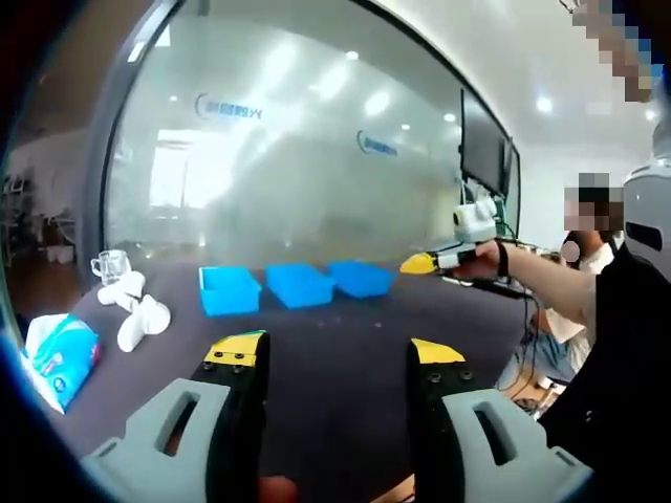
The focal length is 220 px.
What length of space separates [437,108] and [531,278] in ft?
4.287

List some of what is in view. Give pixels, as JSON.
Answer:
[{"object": "frosted glass wall", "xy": [304, 178]}]

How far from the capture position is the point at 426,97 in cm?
107.7

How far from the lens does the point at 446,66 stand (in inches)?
47.03

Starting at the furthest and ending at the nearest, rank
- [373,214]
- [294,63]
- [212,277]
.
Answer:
[373,214] → [294,63] → [212,277]

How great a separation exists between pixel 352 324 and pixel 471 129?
0.834 meters

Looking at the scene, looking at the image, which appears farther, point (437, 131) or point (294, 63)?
point (437, 131)

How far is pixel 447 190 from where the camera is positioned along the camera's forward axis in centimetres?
129.8

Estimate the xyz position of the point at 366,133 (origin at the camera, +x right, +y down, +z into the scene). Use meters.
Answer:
(0.109, -0.473, 0.878)

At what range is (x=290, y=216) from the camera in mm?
757

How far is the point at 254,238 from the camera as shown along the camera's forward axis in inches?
27.48

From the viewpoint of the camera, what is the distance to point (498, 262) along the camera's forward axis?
0.313m

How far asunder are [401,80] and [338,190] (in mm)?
770

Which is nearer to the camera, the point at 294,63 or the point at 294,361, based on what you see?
the point at 294,361

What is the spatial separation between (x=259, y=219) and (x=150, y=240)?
38.2 cm

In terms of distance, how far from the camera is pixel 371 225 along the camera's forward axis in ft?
3.196

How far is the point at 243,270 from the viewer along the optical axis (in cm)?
49.3

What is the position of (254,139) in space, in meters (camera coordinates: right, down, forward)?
(-0.285, -0.337, 0.633)
